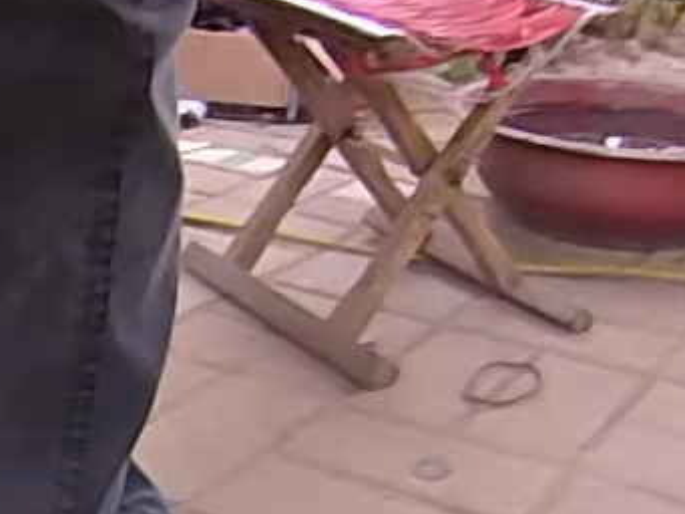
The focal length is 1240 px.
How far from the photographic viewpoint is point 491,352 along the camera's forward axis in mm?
1031

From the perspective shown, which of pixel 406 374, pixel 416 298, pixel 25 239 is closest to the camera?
pixel 25 239

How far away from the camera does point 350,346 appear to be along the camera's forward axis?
1004mm

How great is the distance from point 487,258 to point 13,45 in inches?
31.02

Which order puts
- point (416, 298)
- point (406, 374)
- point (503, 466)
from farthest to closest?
point (416, 298) > point (406, 374) > point (503, 466)

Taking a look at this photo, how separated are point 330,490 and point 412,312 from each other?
34.4 cm

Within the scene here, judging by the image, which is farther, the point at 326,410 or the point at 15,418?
the point at 326,410

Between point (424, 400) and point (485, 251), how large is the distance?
213mm

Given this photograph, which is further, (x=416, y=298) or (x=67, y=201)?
(x=416, y=298)

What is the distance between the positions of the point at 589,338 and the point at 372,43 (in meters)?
0.336

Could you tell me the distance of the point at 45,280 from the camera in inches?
15.05

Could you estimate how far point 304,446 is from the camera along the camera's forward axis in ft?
2.903

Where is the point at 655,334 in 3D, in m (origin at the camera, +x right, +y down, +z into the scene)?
(0.263, 0.065, 1.038)

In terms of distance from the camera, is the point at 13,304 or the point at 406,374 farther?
the point at 406,374

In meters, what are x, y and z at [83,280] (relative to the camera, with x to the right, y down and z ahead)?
(-0.082, 0.007, 0.388)

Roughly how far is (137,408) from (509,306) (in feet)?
2.348

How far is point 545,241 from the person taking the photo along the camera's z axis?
1.260 m

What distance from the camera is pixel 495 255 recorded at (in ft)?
3.625

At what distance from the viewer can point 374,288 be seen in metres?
1.023

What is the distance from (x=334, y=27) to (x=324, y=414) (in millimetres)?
289

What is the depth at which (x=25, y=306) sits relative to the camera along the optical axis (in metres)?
0.382

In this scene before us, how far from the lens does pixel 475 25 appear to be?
0.998 metres

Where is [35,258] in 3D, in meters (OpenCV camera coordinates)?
(-0.094, 0.000, 0.379)
